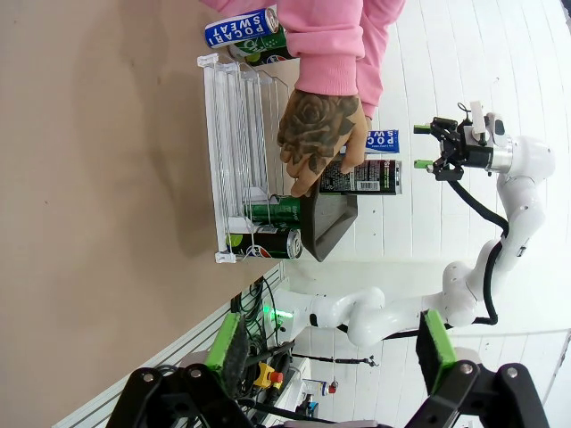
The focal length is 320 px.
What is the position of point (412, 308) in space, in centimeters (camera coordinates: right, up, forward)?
(40.3, -28.8, 93.5)

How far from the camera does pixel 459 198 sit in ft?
5.93

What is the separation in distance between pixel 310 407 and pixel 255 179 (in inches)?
44.27

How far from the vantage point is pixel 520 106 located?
5.035 feet

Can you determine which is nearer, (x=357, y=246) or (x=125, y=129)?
(x=125, y=129)

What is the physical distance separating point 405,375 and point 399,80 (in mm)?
2027

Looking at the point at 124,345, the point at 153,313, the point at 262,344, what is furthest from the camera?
the point at 262,344

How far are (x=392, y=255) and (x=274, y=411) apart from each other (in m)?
1.51

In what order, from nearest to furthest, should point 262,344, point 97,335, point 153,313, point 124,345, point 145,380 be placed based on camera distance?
1. point 145,380
2. point 97,335
3. point 124,345
4. point 153,313
5. point 262,344

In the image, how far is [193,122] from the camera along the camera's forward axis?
20.42 inches

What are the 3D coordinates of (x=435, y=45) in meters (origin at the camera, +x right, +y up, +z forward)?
(0.952, 1.079, 1.679)

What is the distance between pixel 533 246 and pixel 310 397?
165.1 centimetres

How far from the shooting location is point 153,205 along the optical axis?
0.44 m

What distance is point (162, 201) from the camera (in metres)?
0.46

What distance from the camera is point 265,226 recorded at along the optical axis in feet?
1.92

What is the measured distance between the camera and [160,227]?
0.46m

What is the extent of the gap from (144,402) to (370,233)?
2109 millimetres

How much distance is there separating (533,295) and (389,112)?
1577 millimetres

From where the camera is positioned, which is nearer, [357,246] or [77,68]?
[77,68]

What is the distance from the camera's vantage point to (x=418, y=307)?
92.3 centimetres

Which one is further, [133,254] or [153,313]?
[153,313]

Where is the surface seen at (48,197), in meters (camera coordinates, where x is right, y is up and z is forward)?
(-0.256, 0.022, 0.285)

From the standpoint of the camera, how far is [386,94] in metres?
1.89
